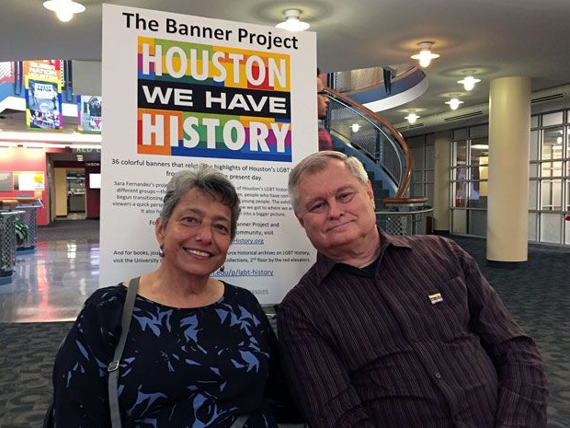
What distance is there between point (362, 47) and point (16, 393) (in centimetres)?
585

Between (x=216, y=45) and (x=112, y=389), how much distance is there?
1.39m

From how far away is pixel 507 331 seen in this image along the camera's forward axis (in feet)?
5.57

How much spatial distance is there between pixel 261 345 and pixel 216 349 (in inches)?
6.2

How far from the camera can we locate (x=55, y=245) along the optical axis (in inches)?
497

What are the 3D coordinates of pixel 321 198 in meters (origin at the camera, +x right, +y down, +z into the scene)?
(0.12, -0.05, 1.73)

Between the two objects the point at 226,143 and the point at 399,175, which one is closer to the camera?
the point at 226,143

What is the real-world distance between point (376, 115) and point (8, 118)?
486 inches

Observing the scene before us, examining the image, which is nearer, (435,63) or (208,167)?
(208,167)

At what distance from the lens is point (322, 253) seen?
1.81m

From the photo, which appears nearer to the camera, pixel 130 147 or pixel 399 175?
pixel 130 147

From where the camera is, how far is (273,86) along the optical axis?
217 centimetres

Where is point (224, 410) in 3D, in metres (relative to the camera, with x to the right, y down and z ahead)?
(-0.17, 0.55, 1.43)

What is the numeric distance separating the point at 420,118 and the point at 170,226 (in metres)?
13.1

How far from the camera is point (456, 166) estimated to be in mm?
15182

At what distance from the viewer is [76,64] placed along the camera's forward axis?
1576 centimetres

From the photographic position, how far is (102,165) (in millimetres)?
1928

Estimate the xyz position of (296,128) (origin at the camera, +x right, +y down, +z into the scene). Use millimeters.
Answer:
(49, -365, 2196)

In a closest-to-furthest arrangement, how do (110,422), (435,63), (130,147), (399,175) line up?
(110,422)
(130,147)
(435,63)
(399,175)

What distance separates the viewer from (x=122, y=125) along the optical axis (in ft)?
6.36

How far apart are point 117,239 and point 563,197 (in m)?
12.3

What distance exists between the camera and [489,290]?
1.78m

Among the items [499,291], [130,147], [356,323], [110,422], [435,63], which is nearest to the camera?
[110,422]
